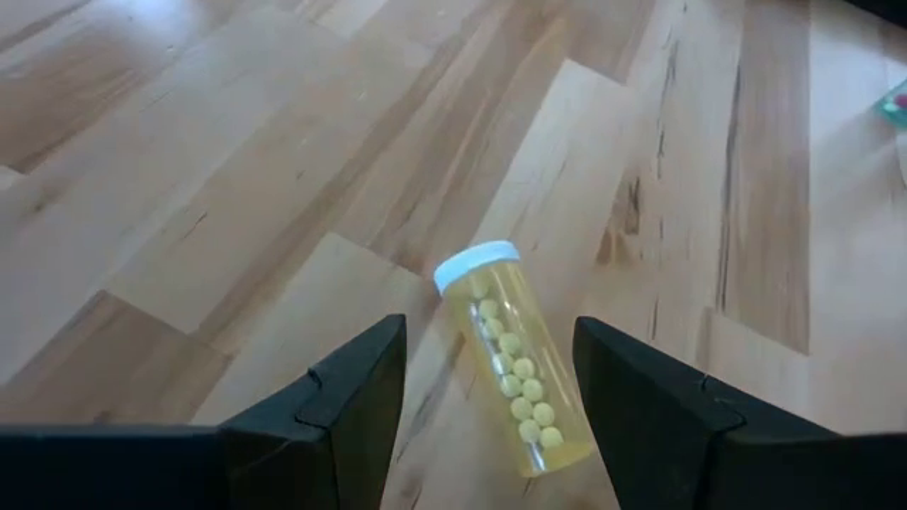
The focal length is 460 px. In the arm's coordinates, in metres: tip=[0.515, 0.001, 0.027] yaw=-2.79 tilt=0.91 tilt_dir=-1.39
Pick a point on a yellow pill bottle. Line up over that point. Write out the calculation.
Yellow pill bottle: at (489, 299)
Spot straight below the gripper: (465, 381)
Offset right in the image ≈ 0.004 m
Offset up in the image ≈ 0.020 m
Image right, in the arm's axes = (cos(yaw), sin(yaw)) = (cos(-2.79), sin(-2.79)) = (-0.939, -0.344)
Image up, in the arm's axes = (-sin(yaw), cos(yaw)) = (0.344, -0.939)
Move = offset right · image right + offset up · image up = 0.004 · (-0.939, -0.344) + 0.020 · (0.344, -0.939) = (0.003, -0.020) m
New position = tip + move = (0.515, 0.001) + (0.003, -0.020) = (0.518, -0.019) m
Length of the move = √(0.003² + (-0.020)²) = 0.02022 m
Lined up already (within 0.02 m)? 0.02022 ≥ 0.02, so no
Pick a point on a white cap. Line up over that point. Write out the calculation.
White cap: at (489, 252)
Spot straight below the gripper: (465, 381)
Offset right in the image ≈ 0.002 m
Offset up in the image ≈ 0.031 m
Image right, in the arm's axes = (cos(yaw), sin(yaw)) = (cos(-2.79), sin(-2.79)) = (-0.939, -0.344)
Image up, in the arm's axes = (-sin(yaw), cos(yaw)) = (0.344, -0.939)
Move = offset right · image right + offset up · image up = 0.002 · (-0.939, -0.344) + 0.031 · (0.344, -0.939) = (0.009, -0.030) m
New position = tip + move = (0.515, 0.001) + (0.009, -0.030) = (0.524, -0.029) m
Length of the move = √(0.009² + (-0.030)²) = 0.031 m
Lined up already (within 0.02 m)? 0.031 ≥ 0.02, so no
